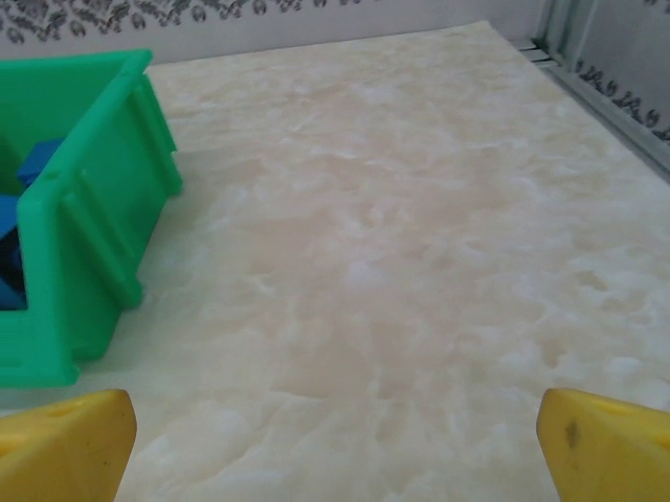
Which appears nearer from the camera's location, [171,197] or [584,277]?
[584,277]

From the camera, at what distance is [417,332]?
0.18 m

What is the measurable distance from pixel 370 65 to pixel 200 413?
1.111 feet

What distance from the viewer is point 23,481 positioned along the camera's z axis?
0.203 feet

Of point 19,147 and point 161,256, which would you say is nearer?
point 161,256

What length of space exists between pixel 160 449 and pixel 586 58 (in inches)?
19.73

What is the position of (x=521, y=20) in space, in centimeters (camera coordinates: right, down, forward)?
(20.0, -25.3, 43.7)

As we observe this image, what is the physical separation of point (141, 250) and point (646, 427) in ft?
0.75

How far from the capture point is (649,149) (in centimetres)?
34.0

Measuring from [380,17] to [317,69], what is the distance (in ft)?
0.34

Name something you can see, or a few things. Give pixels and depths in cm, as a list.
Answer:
- green bin (94, 241): 16.4 cm

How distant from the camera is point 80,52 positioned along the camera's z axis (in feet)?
1.35

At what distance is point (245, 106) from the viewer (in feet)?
1.14

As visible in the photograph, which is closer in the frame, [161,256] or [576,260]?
[576,260]

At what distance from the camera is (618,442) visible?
0.07m

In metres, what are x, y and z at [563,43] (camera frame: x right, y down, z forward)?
(0.242, -0.225, 0.431)

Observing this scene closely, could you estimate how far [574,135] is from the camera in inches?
11.05

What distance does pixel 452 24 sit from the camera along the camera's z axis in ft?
1.43
